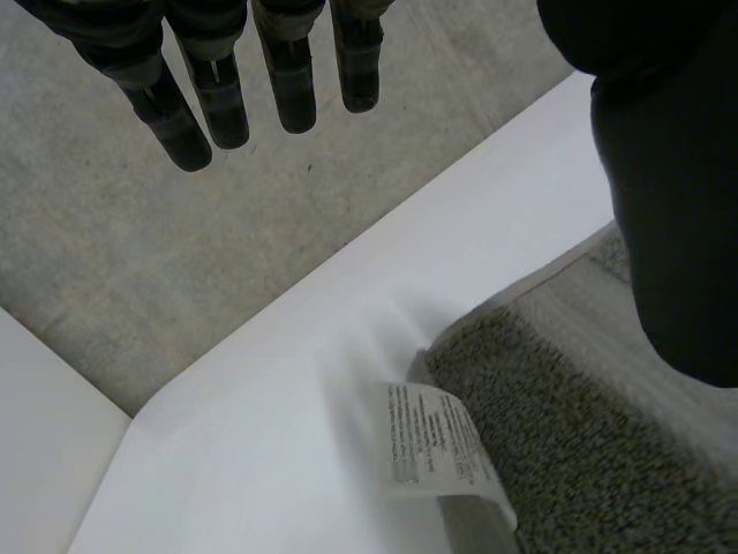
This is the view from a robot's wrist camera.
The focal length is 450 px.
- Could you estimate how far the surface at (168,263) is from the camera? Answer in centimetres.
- Roughly 52.2 cm from the viewpoint.
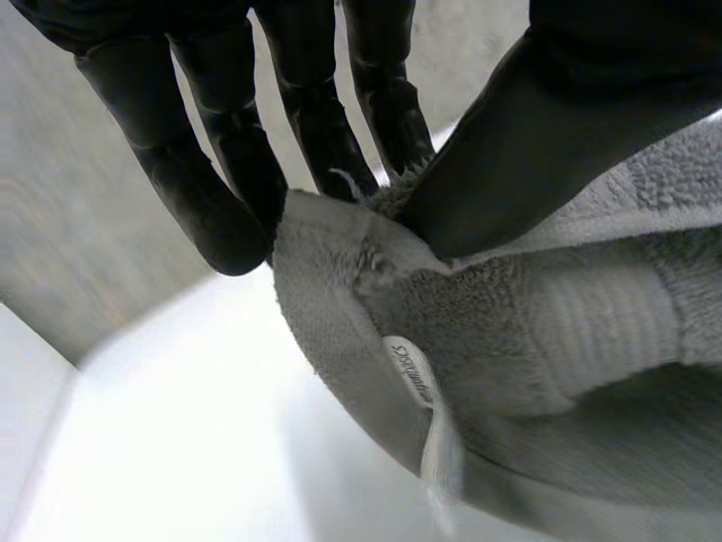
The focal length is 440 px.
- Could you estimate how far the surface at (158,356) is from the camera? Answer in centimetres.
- Roughly 51.2 cm from the viewpoint.
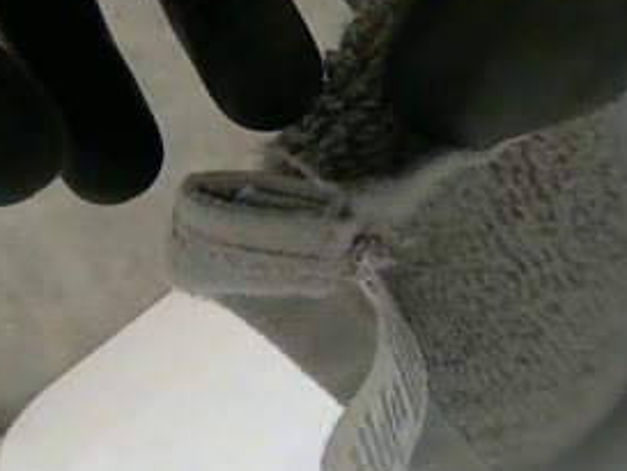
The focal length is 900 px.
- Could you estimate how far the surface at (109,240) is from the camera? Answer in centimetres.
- Roughly 73.5 cm from the viewpoint.
